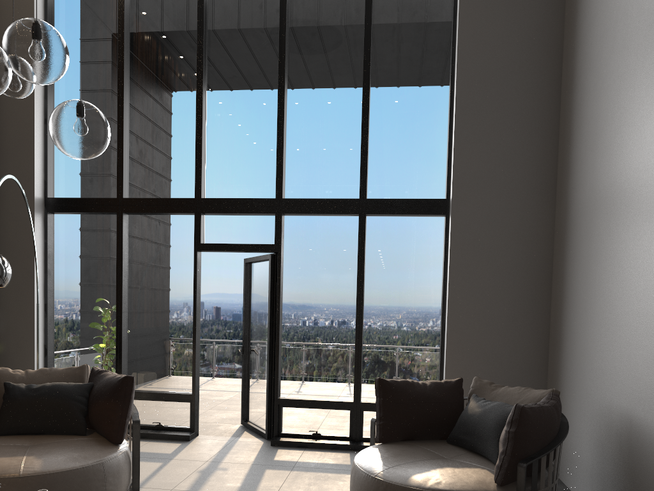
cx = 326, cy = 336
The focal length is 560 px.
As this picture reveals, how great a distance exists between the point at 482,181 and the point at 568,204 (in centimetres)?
84

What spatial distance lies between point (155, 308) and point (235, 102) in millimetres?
2320

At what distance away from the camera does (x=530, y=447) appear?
130 inches

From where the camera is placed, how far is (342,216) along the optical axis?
573 cm

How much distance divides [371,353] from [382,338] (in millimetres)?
193

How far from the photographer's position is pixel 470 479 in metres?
3.40

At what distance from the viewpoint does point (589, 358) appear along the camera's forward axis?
4192mm

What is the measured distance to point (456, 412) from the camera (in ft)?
14.4

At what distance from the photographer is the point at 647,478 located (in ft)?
10.4

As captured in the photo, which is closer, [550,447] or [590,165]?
[550,447]

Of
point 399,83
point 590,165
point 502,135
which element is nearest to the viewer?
point 590,165

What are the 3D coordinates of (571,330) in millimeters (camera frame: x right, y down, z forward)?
(2025, -48, 4623)

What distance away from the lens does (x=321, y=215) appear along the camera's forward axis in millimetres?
5781

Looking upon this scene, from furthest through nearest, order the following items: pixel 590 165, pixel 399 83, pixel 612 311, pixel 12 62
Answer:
pixel 399 83
pixel 590 165
pixel 612 311
pixel 12 62

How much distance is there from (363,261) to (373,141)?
48.0 inches

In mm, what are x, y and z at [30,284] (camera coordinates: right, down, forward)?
(-3125, -546, 5900)

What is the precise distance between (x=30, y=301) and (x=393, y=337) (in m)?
3.84

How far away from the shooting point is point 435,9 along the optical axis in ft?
18.1

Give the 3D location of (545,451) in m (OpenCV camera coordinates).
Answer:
(1.31, 0.69, 3.35)

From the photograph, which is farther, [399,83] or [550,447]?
[399,83]

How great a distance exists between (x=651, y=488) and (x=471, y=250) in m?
2.80

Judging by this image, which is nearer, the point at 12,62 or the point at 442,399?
the point at 12,62

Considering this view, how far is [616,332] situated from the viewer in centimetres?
369
